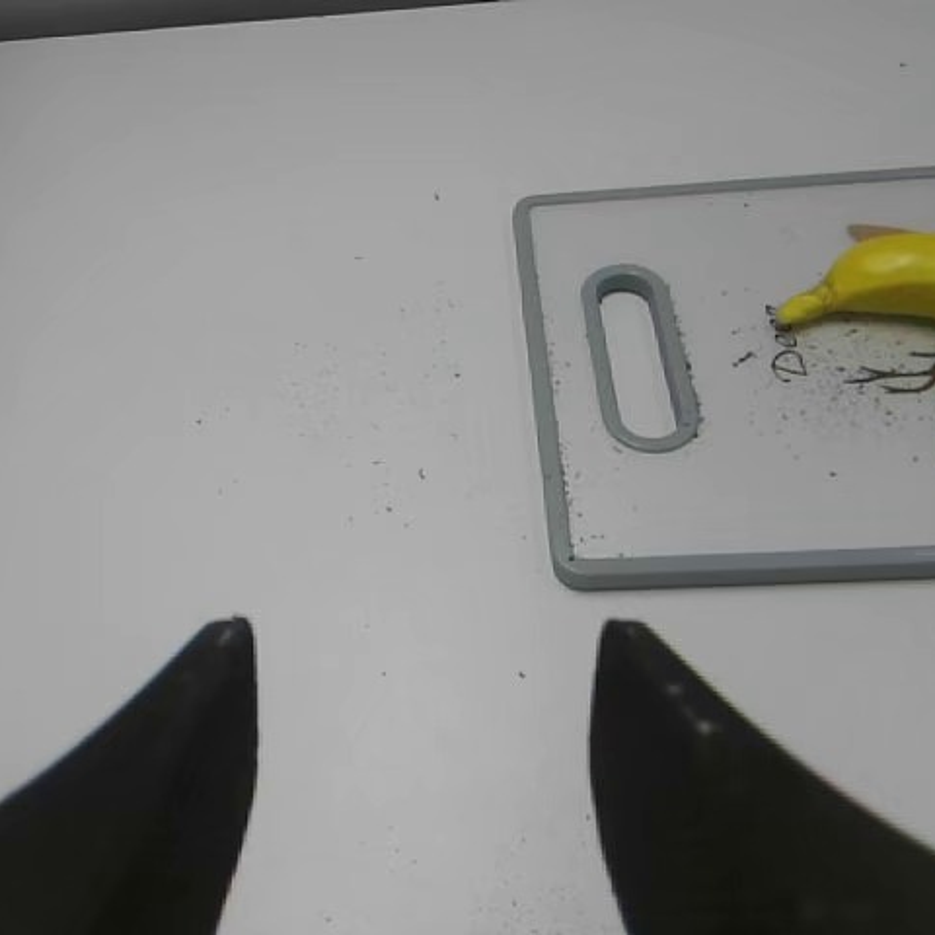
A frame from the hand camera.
Q: How far must the arm move sideways so the gripper is aligned with the board at column 752, row 507?
A: right: 13.1 centimeters
B: left: 13.1 centimeters
A: A
Q: With 12 centimeters more along my pointing direction, would I still be short of the board at column 752, row 507?
A: Yes
B: No
A: A
